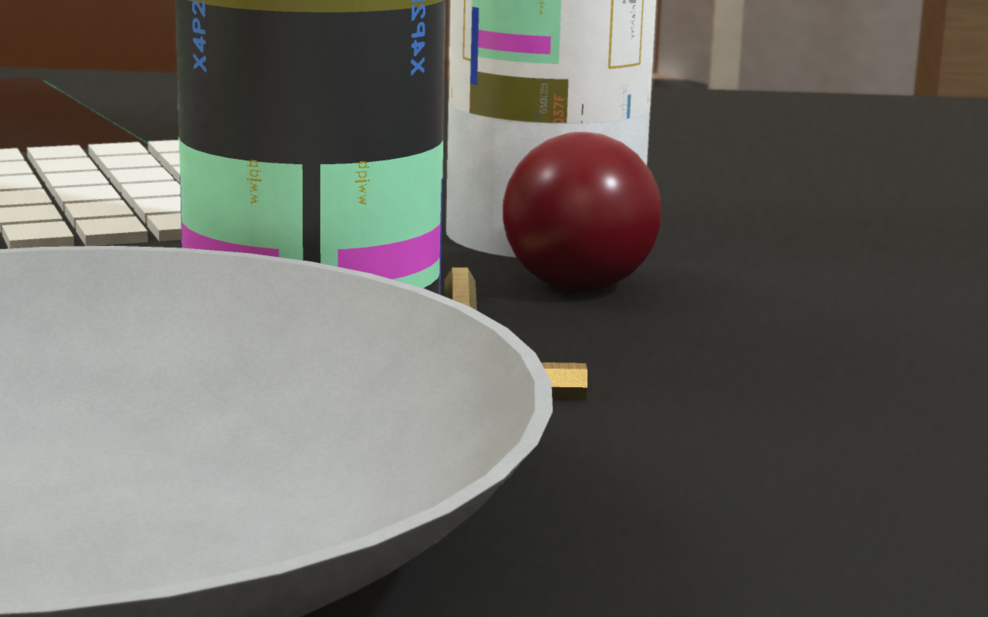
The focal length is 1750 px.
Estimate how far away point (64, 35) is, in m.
3.844
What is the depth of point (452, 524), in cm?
26.4
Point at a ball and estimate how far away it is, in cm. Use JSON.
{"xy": [581, 211], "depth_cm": 45.0}
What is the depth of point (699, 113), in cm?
72.7
